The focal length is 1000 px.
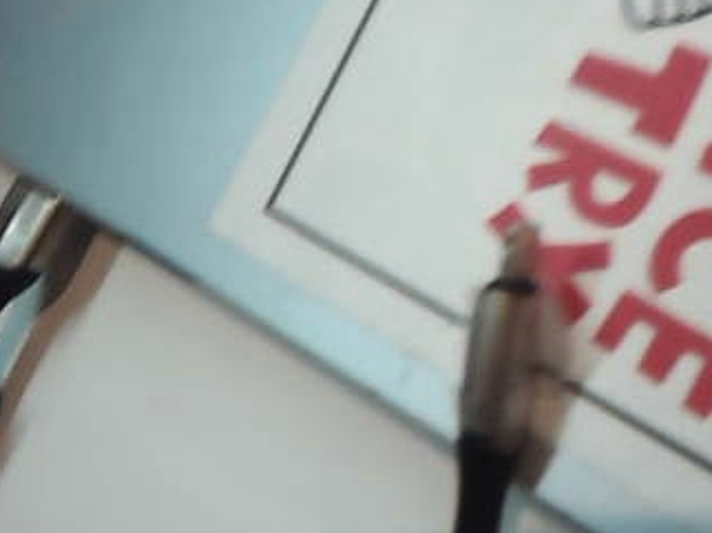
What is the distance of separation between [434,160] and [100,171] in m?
0.061

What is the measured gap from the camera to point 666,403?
11.6 centimetres

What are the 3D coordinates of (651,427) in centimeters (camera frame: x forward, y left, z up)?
(11.6, -3.4, -1.9)

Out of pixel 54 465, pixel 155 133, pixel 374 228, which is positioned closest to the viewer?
pixel 374 228

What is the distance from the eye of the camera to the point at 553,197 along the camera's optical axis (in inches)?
5.01

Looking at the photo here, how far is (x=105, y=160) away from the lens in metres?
0.167

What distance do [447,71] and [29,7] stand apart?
3.44 inches

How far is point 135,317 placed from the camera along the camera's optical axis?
0.184 m

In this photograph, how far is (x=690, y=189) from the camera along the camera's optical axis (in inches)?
4.69

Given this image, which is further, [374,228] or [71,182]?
[71,182]

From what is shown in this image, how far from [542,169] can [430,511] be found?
54 millimetres

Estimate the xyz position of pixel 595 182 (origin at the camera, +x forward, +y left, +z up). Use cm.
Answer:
(12.5, -3.0, 1.1)

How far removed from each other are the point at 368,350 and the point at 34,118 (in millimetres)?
81

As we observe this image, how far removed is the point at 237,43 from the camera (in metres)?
0.158

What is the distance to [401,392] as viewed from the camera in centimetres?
13.2

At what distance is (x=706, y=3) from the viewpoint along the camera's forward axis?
12.3cm

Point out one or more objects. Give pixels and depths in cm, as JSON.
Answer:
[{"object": "paper-like white sticker", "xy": [690, 100], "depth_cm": 12.1}]

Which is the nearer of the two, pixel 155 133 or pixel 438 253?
pixel 438 253
